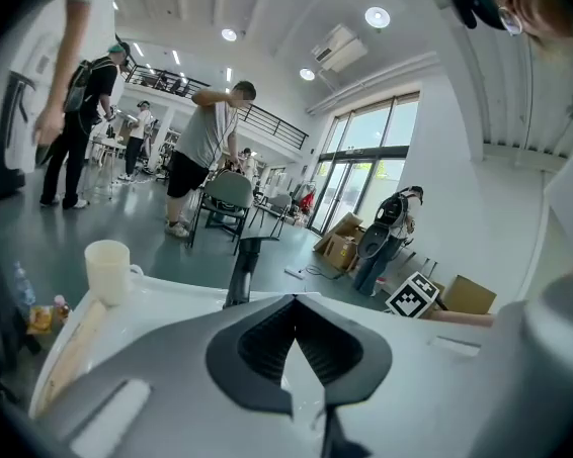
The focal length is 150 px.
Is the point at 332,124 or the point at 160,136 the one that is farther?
the point at 332,124

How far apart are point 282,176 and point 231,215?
5.788m

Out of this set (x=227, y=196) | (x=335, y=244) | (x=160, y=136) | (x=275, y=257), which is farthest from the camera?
(x=160, y=136)

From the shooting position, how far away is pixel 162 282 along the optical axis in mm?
291

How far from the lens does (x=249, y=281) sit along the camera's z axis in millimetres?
268

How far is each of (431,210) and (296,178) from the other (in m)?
4.892

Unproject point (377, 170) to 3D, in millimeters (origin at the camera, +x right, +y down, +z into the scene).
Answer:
(2177, -1403, 3167)

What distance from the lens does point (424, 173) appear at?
191.0 centimetres

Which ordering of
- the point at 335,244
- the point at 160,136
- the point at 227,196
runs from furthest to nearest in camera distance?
the point at 160,136 > the point at 335,244 > the point at 227,196

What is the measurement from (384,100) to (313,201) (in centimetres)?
383.0

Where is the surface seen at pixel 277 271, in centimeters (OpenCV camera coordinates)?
(-9.4, 45.8, 161.6)

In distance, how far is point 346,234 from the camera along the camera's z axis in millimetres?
2657

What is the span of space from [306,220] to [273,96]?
5186mm

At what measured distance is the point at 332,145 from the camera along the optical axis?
4882mm

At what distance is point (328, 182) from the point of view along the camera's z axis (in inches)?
182.71

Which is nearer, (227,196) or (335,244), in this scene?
(227,196)

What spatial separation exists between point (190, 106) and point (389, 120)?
6.237 m

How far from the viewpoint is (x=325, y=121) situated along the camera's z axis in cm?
498.5

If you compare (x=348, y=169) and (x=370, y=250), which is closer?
(x=370, y=250)

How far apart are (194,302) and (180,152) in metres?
1.348

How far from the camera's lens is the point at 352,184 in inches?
149.39

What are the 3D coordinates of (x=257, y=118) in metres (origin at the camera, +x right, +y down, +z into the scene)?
(-1.168, -4.286, 5.078)

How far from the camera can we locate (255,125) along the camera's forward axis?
5.077 m
